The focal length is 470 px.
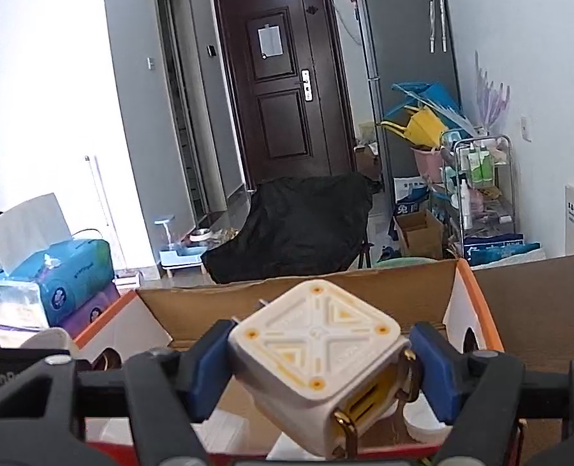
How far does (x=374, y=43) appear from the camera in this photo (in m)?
2.718

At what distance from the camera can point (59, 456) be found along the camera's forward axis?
0.056m

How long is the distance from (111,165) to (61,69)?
26.89 inches

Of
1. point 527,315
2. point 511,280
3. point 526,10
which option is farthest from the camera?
point 526,10

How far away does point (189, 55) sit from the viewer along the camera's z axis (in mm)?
3897

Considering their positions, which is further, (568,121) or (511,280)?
(568,121)

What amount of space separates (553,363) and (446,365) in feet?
0.992

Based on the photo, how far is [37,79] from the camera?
2.561 meters

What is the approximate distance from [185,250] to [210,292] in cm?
248.5

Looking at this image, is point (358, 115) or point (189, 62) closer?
point (189, 62)

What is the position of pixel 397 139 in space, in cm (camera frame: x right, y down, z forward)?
(68.0, -57.5, 284.5)

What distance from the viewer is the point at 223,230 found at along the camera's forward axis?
11.487ft

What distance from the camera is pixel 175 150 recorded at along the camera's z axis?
3.391 metres

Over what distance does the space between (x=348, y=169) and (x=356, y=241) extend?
323.4 cm

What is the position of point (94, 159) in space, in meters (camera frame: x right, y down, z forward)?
(-1.160, -0.428, 2.657)

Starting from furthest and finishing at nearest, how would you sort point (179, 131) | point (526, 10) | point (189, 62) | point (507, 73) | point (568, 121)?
point (189, 62) → point (179, 131) → point (507, 73) → point (526, 10) → point (568, 121)

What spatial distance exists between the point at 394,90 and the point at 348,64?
1.861 meters

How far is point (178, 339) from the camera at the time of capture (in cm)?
48.0

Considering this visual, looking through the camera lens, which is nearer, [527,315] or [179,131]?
[527,315]

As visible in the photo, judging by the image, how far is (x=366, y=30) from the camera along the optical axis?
8.863 ft

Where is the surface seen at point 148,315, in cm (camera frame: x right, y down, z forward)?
(-14.3, 8.5, 47.0)

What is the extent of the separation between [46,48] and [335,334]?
3038 millimetres

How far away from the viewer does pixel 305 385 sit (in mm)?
111
